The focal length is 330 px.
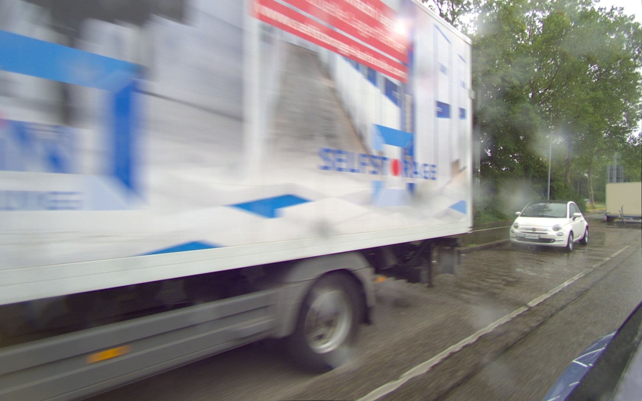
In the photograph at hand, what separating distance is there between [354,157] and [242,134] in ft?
3.83

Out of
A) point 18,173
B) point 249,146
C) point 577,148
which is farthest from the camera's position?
point 577,148

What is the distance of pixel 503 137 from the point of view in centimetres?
1879

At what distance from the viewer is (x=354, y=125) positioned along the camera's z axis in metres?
3.05

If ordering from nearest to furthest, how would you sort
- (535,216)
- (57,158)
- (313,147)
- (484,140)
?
(57,158)
(313,147)
(535,216)
(484,140)

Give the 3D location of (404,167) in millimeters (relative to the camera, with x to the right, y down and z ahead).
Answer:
(953, -302, 3626)

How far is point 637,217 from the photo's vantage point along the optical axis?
2159 cm

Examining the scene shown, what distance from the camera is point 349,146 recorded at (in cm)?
305

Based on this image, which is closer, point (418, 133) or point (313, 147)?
point (313, 147)

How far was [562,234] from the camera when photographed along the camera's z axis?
32.1 ft

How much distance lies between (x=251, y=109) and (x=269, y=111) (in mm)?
143

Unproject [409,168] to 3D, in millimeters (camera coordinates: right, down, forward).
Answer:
(1027, -302, 3684)

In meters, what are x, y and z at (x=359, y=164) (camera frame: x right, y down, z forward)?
(0.40, -0.30, 3.15)

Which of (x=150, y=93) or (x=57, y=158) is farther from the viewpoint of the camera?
(x=150, y=93)

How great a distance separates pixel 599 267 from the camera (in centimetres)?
739

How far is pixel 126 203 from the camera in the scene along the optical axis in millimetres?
1801

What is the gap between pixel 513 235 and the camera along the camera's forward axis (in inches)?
409

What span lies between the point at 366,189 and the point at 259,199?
1.21m

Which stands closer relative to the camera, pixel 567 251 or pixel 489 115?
pixel 567 251

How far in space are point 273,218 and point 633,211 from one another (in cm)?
2853

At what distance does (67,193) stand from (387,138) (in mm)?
2687

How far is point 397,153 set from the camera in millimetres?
3545

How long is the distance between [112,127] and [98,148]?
129 mm
